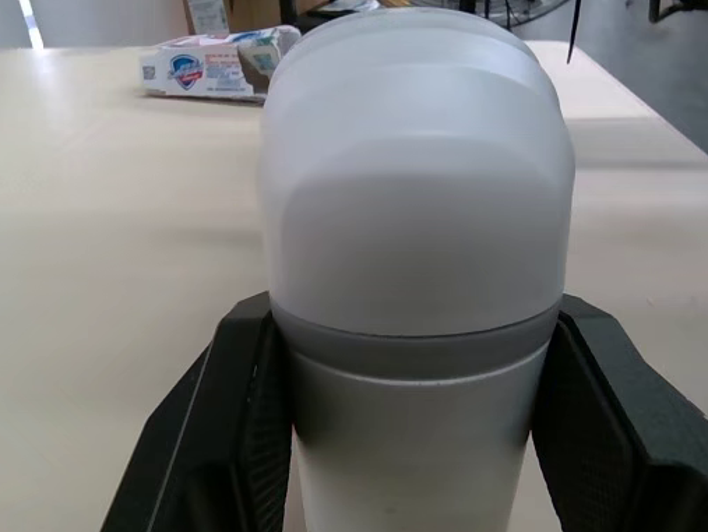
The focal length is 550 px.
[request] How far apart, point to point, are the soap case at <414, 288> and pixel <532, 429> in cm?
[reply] 3.9cm
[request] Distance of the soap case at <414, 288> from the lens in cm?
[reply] 6.5cm
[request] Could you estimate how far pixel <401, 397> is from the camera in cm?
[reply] 7.1cm
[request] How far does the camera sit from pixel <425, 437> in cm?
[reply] 7.4cm
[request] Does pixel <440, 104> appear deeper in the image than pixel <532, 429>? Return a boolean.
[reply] false
